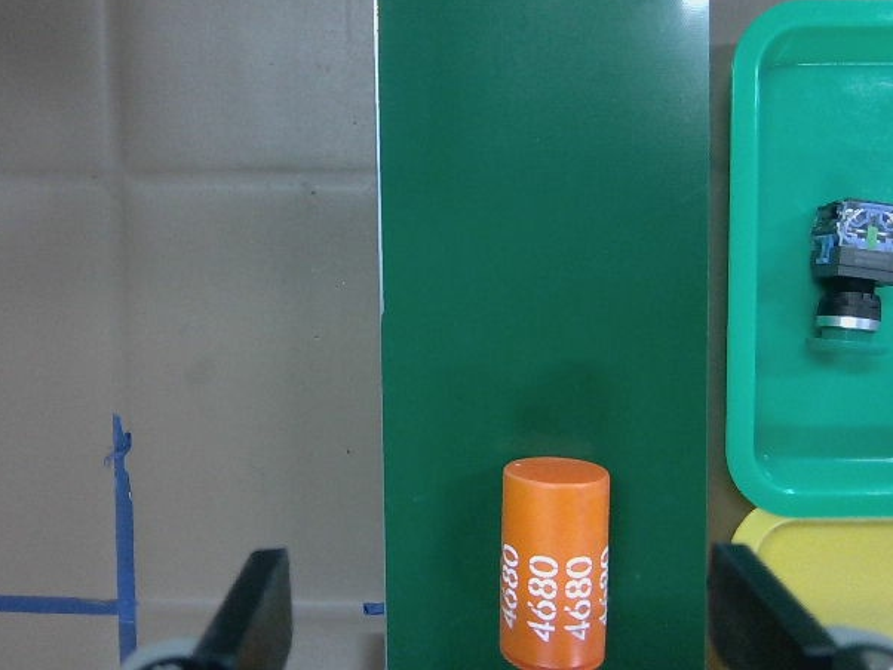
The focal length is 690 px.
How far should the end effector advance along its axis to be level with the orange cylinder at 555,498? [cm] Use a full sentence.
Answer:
Along the tool axis, the orange cylinder sits beyond the tool tip by 10.8 cm.
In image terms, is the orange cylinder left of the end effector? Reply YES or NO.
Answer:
NO.
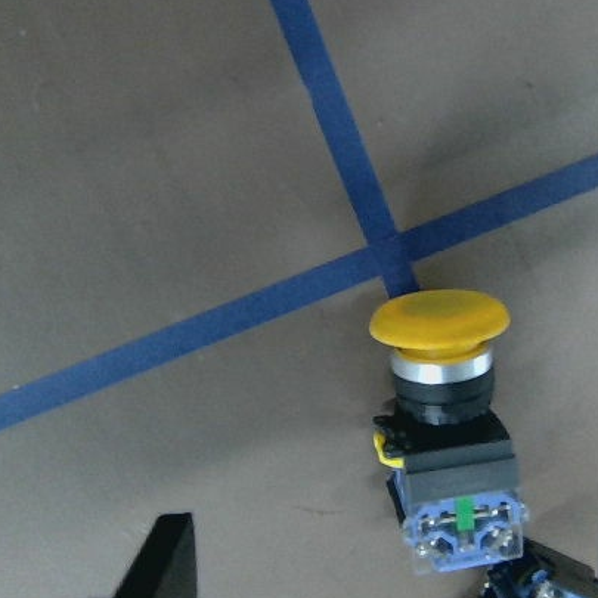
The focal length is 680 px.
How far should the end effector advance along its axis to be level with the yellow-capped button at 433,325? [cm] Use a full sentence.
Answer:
Along the tool axis, the yellow-capped button at 433,325 sits beyond the tool tip by 2.7 cm.
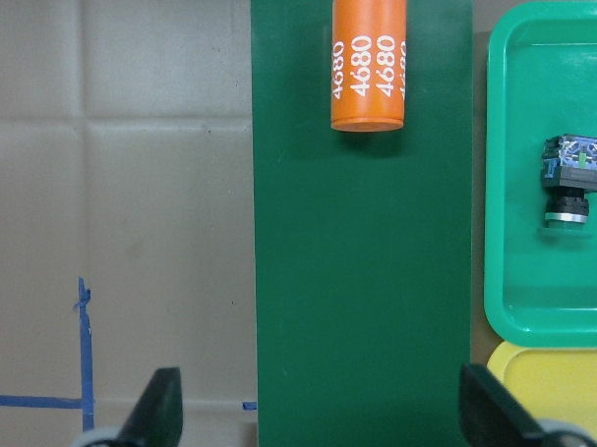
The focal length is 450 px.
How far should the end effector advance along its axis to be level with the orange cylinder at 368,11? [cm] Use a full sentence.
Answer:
Along the tool axis, the orange cylinder sits beyond the tool tip by 12.5 cm.
